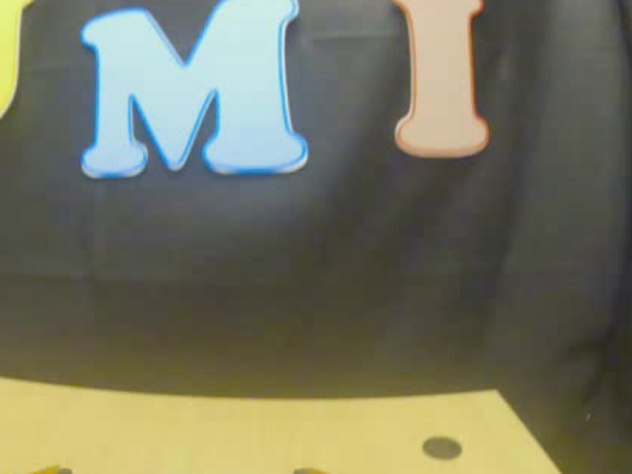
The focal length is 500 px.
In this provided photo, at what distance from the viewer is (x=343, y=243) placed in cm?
74.9

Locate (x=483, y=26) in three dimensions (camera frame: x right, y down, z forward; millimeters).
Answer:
(281, -367, 697)

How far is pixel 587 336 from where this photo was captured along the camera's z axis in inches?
30.23

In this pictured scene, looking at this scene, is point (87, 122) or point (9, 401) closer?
point (9, 401)

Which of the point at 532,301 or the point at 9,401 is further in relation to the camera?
the point at 532,301

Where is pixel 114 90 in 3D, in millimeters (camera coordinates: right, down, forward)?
(-297, -268, 710)

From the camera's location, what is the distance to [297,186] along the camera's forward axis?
725 mm

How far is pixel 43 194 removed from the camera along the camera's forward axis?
2.424 feet

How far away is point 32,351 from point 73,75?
555 millimetres

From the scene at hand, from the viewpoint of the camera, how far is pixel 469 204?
2.438ft

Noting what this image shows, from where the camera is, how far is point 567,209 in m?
0.739

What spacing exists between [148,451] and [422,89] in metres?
0.666

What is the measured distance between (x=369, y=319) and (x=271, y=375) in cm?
18.4

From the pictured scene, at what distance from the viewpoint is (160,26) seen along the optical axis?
697 millimetres

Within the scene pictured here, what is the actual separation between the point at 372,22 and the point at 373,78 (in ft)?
0.338

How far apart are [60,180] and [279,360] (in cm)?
48.5

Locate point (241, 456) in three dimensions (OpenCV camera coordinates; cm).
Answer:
(-7.7, 29.3, 54.1)

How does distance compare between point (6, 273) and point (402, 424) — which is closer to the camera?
point (402, 424)

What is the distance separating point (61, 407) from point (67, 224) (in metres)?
0.340

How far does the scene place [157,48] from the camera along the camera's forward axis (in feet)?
2.294

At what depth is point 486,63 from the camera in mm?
706
